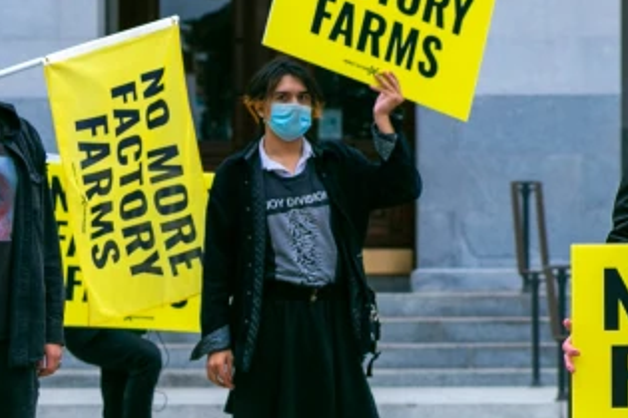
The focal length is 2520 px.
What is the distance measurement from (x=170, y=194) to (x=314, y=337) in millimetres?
2018

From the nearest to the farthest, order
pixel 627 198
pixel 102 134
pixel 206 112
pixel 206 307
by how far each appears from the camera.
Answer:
pixel 627 198 < pixel 206 307 < pixel 102 134 < pixel 206 112

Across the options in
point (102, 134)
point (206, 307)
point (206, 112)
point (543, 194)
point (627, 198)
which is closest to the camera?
point (627, 198)

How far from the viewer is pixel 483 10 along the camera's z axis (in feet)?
32.8

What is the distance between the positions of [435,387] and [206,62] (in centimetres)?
647

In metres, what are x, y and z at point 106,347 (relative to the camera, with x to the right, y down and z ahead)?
(-0.88, 0.59, 10.69)

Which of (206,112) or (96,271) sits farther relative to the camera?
(206,112)

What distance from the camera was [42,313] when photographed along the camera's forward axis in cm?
847

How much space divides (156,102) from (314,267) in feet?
6.28

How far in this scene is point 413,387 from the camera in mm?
17496

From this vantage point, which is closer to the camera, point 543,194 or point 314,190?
point 314,190

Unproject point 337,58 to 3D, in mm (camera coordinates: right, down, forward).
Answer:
(92, -579, 9743)

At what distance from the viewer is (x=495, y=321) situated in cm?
1874

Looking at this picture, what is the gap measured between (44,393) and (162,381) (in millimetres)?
833

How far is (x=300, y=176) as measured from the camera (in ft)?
28.6

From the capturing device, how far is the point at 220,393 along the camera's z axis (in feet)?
54.3

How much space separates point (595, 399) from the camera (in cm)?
600

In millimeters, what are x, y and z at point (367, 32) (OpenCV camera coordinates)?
(209, -684, 9818)

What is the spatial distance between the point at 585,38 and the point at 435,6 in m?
10.3

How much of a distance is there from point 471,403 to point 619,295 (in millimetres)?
9928

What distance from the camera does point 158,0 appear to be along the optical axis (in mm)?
23445

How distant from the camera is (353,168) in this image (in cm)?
878

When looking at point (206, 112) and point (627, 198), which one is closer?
point (627, 198)
